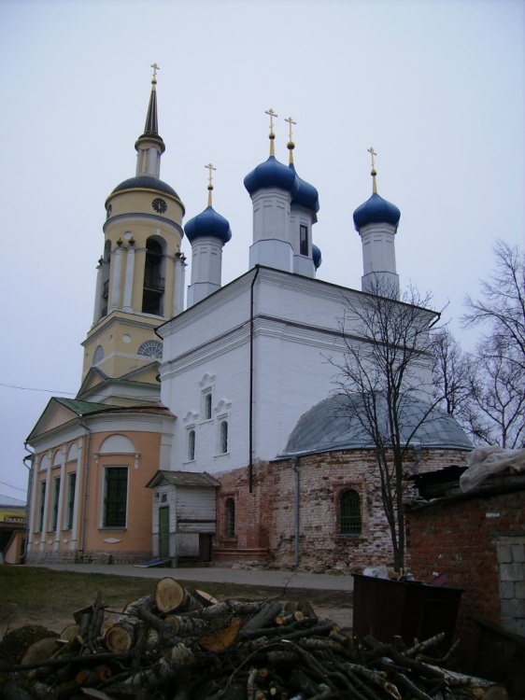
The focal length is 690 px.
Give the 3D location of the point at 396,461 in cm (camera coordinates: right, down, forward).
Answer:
(237, 197, 1213)

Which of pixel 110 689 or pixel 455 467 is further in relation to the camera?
pixel 455 467

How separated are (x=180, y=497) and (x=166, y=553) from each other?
1630 millimetres

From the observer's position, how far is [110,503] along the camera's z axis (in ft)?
71.7

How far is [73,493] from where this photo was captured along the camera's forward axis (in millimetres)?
23703

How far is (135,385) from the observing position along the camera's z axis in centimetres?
3003

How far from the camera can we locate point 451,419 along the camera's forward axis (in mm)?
17531

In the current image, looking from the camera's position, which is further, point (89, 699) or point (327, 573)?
point (327, 573)

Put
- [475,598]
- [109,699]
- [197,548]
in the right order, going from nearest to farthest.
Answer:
[109,699] → [475,598] → [197,548]

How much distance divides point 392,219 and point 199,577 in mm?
14969

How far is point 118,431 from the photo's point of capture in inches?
879

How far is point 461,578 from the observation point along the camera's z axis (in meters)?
7.41

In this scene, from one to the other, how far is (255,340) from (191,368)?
3.96 metres

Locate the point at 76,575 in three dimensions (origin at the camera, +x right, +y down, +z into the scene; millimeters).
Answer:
(-3770, 4564, 13883)

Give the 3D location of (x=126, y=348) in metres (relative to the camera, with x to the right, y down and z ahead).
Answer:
(-6.10, -0.06, 30.80)

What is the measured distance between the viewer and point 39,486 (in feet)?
89.1

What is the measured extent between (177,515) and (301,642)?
14.8 m

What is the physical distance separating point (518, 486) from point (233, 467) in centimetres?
1311

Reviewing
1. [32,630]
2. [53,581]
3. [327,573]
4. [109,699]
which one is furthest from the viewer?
[327,573]

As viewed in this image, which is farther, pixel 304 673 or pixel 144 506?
pixel 144 506

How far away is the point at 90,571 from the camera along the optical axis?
16.2 m

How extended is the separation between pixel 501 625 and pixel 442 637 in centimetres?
105

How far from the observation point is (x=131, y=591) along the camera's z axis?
36.0ft
